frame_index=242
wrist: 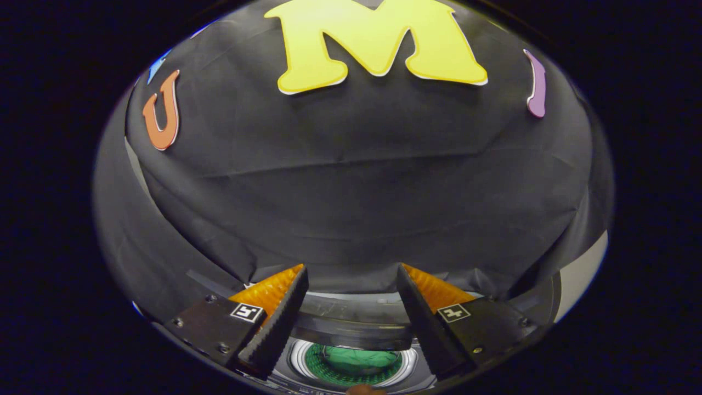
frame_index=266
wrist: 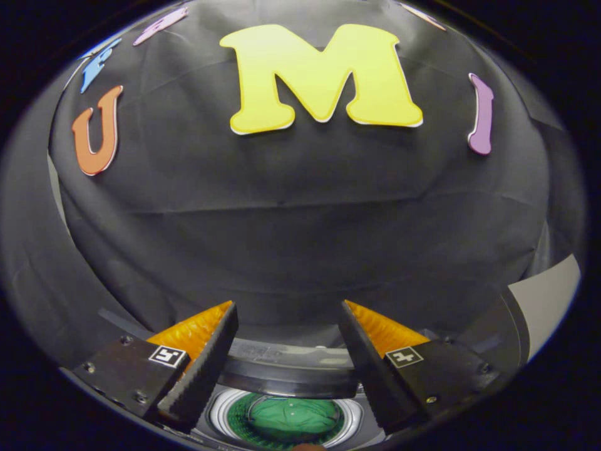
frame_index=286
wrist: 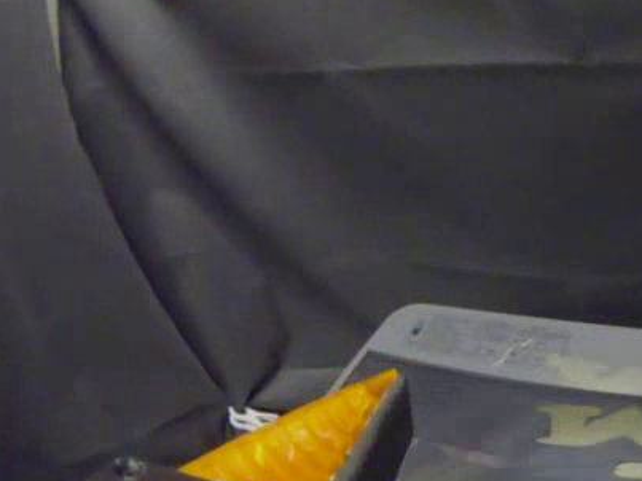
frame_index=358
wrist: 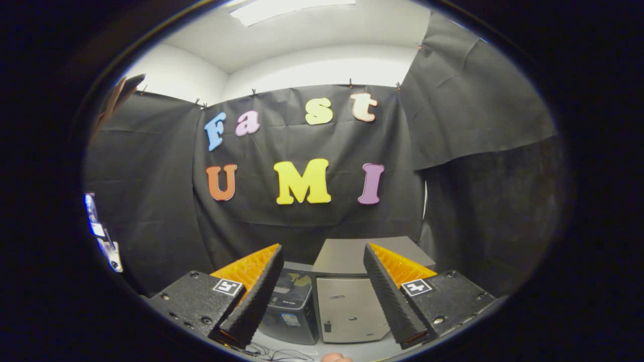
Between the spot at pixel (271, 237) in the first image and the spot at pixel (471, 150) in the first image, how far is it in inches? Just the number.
28
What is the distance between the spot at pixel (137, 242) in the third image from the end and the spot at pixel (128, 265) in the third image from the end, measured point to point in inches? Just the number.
8
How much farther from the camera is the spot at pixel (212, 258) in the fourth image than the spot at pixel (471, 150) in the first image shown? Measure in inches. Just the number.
28
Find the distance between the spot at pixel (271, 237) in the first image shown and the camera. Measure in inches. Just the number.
24
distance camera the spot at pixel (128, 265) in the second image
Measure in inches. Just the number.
22
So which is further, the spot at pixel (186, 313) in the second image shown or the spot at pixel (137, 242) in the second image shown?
spot at pixel (186, 313) in the second image shown
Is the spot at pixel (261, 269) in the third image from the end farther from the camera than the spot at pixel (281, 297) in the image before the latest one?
no
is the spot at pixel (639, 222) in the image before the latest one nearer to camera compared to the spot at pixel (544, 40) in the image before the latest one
no
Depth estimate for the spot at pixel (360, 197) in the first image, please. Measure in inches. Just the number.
17
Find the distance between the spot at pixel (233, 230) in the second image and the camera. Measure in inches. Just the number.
18
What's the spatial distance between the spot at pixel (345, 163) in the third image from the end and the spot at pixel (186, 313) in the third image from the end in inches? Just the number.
36
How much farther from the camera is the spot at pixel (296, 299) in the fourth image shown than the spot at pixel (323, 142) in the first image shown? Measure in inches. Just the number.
8
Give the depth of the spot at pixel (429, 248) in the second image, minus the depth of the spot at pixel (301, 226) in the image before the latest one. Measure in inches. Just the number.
-14
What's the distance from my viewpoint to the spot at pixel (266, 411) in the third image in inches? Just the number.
44
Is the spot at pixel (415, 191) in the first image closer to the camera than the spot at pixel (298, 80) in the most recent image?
yes
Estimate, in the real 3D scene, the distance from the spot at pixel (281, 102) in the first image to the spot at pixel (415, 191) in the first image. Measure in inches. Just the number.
15
